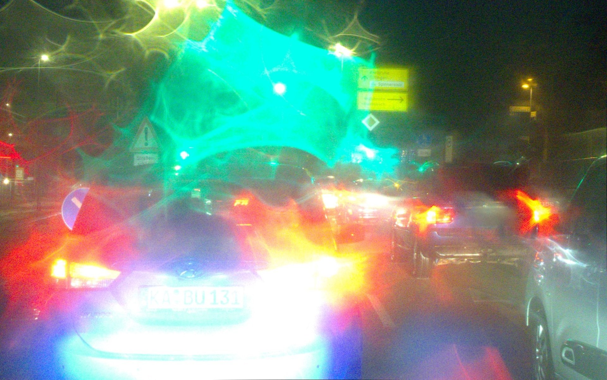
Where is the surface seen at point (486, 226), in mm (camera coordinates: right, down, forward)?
(2592, 555, 15157)

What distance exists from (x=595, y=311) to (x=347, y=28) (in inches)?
1684

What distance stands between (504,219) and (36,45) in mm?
6738

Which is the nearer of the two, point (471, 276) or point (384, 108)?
point (471, 276)

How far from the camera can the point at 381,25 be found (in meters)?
48.1

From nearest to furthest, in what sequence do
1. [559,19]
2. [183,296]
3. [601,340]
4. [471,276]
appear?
[183,296] < [601,340] < [471,276] < [559,19]

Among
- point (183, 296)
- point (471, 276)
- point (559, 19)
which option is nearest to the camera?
point (183, 296)

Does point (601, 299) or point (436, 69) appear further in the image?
point (436, 69)

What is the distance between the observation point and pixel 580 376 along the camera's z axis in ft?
21.4

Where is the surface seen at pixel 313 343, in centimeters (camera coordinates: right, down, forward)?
(6, 76, 525)

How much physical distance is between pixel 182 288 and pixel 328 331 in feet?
2.43

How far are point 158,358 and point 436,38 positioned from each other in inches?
1729

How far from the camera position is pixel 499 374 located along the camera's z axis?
27.7 feet

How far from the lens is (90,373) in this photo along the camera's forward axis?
5.23 metres

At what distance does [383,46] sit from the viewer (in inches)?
1896

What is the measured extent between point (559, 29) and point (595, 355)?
42380 millimetres

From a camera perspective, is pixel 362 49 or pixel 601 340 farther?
pixel 362 49

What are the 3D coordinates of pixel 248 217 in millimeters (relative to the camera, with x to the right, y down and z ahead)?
(-264, 152, 5335)

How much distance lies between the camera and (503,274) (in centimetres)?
1506

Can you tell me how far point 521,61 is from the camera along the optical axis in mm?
47761

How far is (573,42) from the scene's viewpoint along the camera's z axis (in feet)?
151

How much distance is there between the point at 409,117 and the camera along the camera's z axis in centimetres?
4838

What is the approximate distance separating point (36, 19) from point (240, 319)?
9.39 m
